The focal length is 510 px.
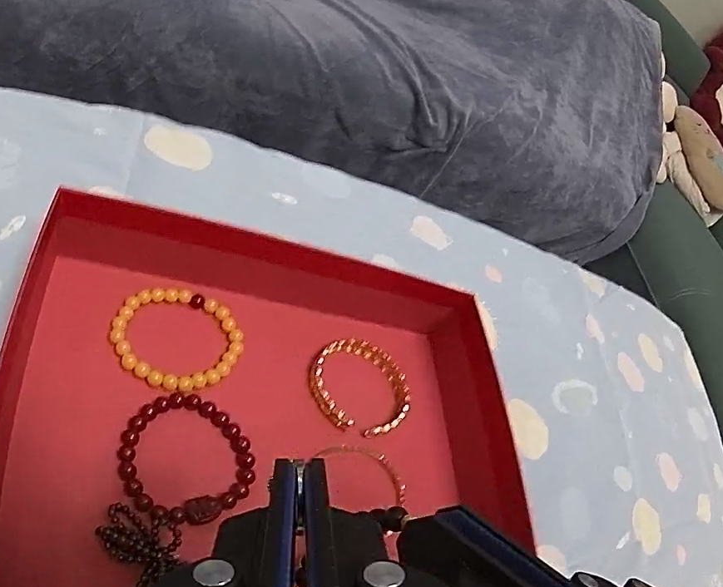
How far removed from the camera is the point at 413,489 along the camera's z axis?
260 mm

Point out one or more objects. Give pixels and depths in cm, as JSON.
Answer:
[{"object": "dark tassel", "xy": [141, 540], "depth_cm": 17.4}]

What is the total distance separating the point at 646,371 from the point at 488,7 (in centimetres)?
92.2

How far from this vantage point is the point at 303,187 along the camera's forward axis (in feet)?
1.216

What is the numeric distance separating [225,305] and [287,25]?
0.596m

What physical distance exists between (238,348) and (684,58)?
209.8 cm

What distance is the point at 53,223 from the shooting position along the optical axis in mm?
200

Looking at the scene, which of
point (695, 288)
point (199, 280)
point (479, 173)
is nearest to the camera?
point (199, 280)

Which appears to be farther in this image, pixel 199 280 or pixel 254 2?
pixel 254 2

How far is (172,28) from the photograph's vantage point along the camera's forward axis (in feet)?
2.040

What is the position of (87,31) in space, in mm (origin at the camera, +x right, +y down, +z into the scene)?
(-363, -377, 571)

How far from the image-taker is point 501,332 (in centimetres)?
38.7

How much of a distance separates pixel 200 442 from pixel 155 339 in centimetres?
5.6

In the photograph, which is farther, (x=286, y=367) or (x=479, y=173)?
(x=479, y=173)

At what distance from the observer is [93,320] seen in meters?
0.222

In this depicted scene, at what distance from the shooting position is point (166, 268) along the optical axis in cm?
25.1

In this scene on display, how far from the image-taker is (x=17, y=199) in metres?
0.240

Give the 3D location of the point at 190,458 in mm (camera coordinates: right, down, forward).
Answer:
(-75, 73, 209)
